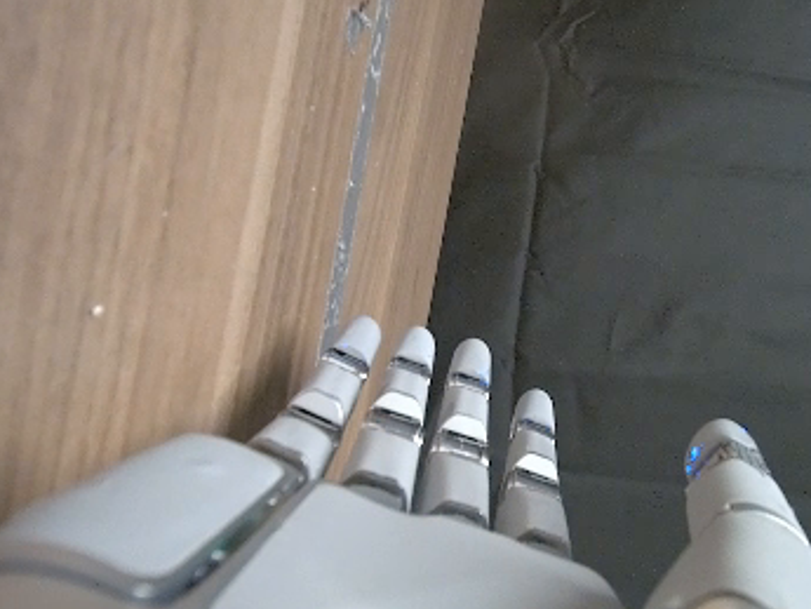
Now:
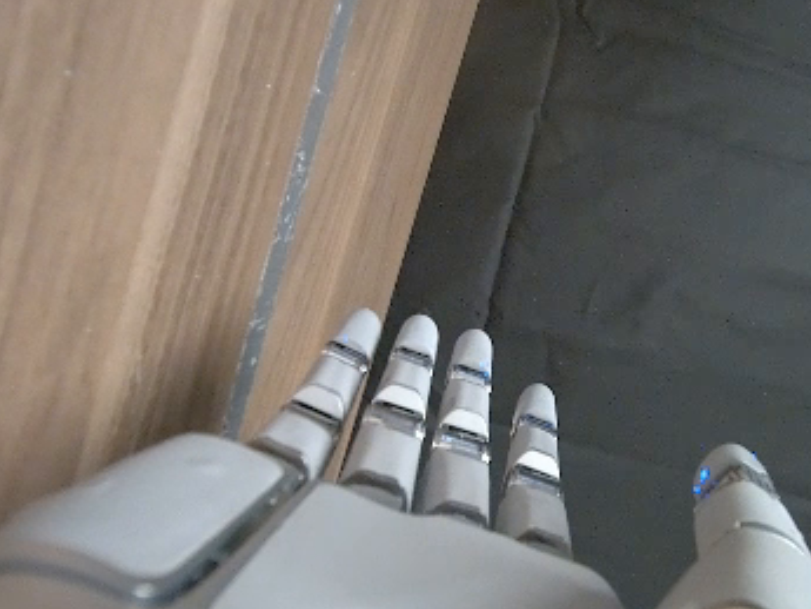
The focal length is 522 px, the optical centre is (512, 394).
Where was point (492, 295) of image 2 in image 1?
[516, 342]
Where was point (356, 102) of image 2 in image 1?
[380, 191]
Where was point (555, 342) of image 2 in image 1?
[583, 379]
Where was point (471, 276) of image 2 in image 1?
[494, 327]
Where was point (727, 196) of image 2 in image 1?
[732, 213]
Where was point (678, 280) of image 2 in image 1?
[696, 301]
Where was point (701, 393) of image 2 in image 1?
[735, 408]
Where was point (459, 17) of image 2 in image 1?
[457, 92]
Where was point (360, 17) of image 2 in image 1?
[378, 117]
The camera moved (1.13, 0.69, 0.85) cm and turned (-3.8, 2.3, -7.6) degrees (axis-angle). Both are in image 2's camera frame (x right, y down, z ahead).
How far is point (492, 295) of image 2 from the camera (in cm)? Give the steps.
Match in image 1: (516, 342)
Lens distortion: small
Without the rotation = (516, 342) rotated by (3.8, -2.3, 7.6) degrees = (504, 306)
Disparity in x = 504 - 492 = 12 px
Pixels from centre = 504 - 512 = -8 px
Depth = (focal length * move right - pixels from centre * move ahead) / disparity = (522 * 1.13 - (-8) * 0.85) / 12 = (589.86 - (-6.8)) / 12 = 596.66 / 12 = 49.7 cm
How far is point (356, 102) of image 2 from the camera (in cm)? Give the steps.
Match in image 1: (380, 191)
Lens distortion: small, but non-square pixels can throw off triangulation
Depth ~ 25.8 cm
